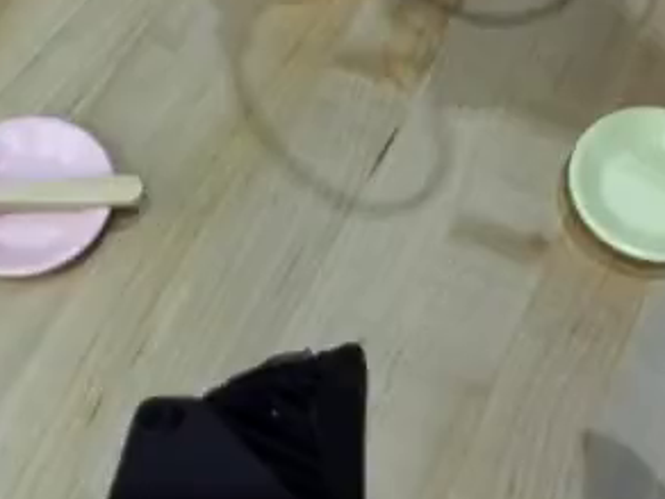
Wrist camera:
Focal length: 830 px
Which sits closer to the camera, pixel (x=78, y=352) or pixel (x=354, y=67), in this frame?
pixel (x=78, y=352)

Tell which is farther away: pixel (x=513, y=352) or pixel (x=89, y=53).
pixel (x=89, y=53)

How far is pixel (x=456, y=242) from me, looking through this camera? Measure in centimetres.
37.6 centimetres

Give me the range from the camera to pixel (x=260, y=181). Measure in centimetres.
39.1 centimetres

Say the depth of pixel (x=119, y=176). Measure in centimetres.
37.6 centimetres

